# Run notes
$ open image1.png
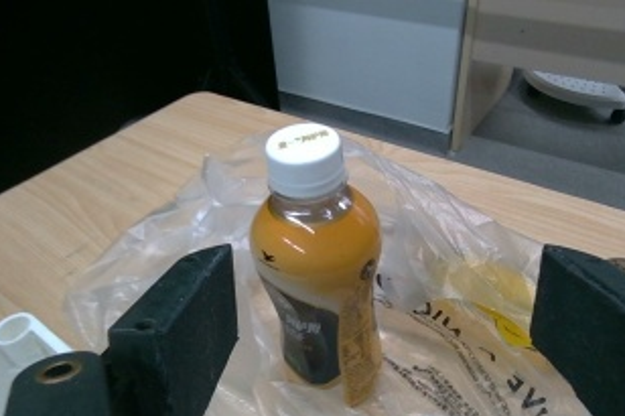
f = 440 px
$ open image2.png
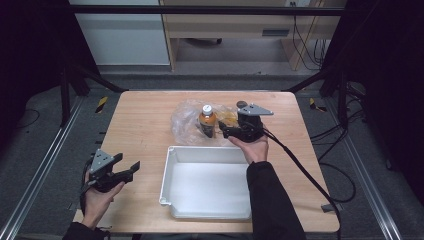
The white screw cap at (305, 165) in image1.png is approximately 2.8 cm in width.
